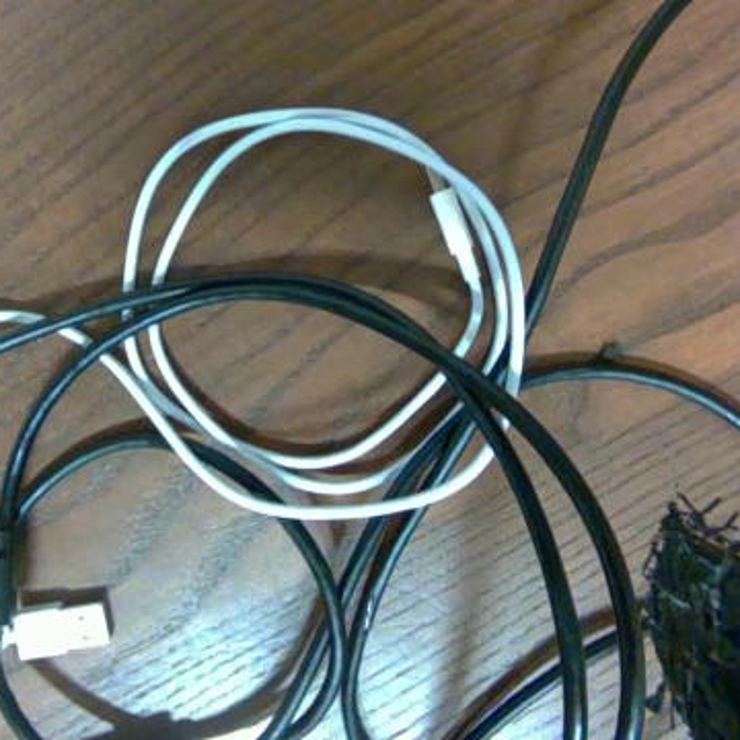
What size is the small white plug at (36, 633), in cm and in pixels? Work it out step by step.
True size: about 3.1 cm
Opposite edges: (0, 641), (104, 619)
Size in the image = sqrt((104 - 0)^2 + (641 - 619)^2) = 106 px
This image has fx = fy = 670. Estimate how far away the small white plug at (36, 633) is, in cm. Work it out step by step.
Depth = focal length * true size / size in the image = 670 * 3.1 / 106 = 19.6 cm
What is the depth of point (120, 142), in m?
0.184
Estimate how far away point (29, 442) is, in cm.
18.8
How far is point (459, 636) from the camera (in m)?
0.191
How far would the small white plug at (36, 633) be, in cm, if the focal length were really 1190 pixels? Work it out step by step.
Depth = focal length * true size / size in the image = 1190 * 3.1 / 106 = 34.8 cm
